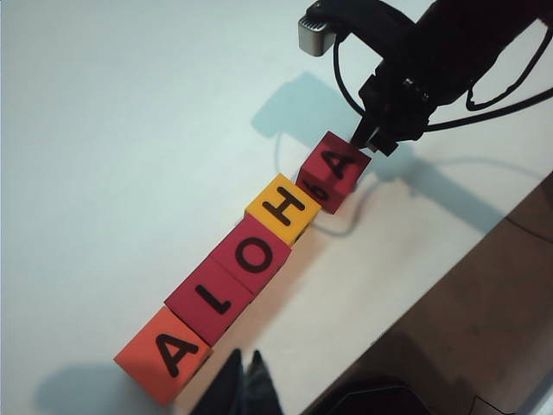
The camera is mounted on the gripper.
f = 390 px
Edge to edge, how wide is the yellow block? Answer in a sentence. Answer: It measures about 2.0 inches.
Which is at a greater distance from the camera, the yellow block or the orange cube at <162, 358>? Answer in a sentence. Answer: The yellow block lies farther out.
